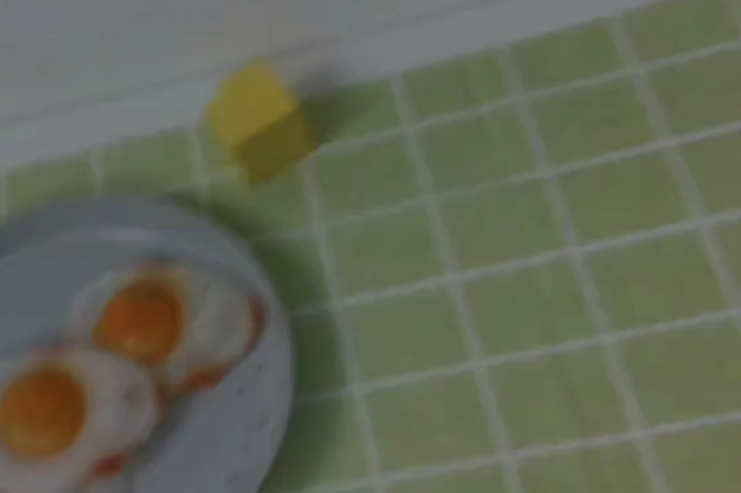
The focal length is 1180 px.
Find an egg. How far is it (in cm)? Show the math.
Pixel: (162, 313)
Endpoints: (140, 362), (197, 267)
Span in the image = √((197 − 140)² + (362 − 267)²) = 111 px
Real span ≈ 4.8 cm
Depth = focal length × real span / span in the image = 1180 × 4.8 / 111 = 51.0 cm
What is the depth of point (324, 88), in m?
0.544
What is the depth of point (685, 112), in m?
0.485
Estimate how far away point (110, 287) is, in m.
0.513
